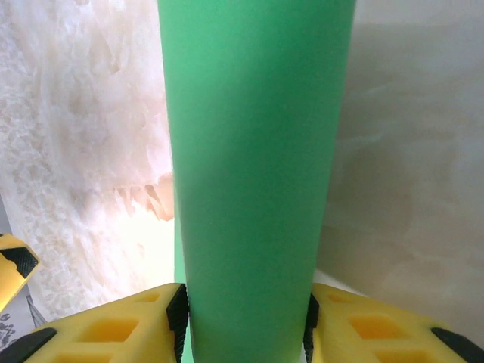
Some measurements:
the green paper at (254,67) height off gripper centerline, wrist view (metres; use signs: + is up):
0.068
